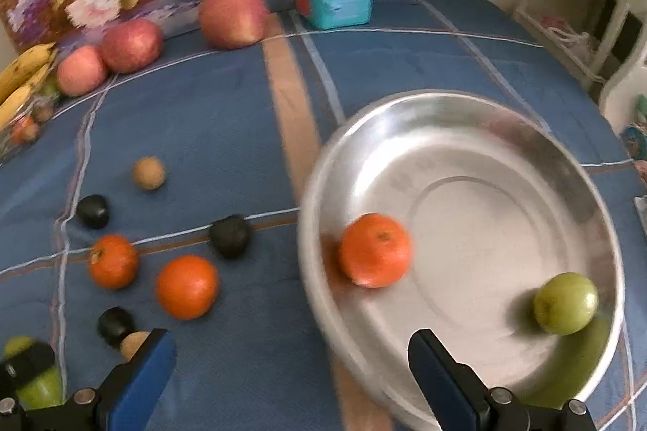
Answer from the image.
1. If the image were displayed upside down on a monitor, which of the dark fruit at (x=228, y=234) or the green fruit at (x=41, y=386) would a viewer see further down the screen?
the dark fruit
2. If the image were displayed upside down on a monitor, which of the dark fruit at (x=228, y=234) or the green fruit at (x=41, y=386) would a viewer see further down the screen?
the dark fruit
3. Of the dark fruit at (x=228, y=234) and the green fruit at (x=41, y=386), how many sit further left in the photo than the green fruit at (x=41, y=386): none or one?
none
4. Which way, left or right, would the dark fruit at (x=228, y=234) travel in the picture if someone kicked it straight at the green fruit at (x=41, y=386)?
left
